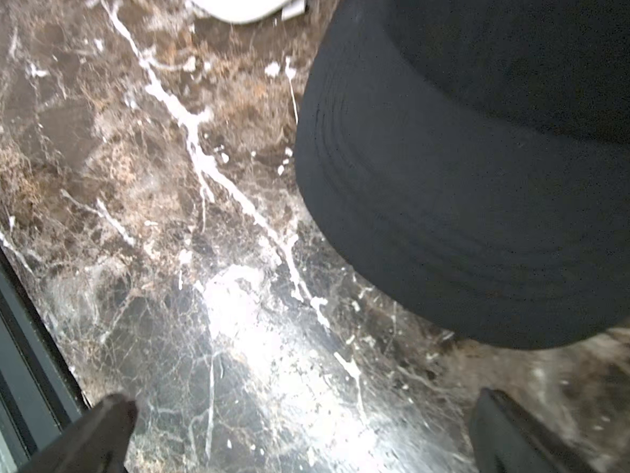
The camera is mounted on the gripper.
Depth-wise, along the approach, the black cap lies in front of the fingers by 2.9 in.
Per the wrist feed, pointing the jaws at the black cap needs a move up.
The left-right offset of the black cap with respect to the end effector is 3.2 in right.
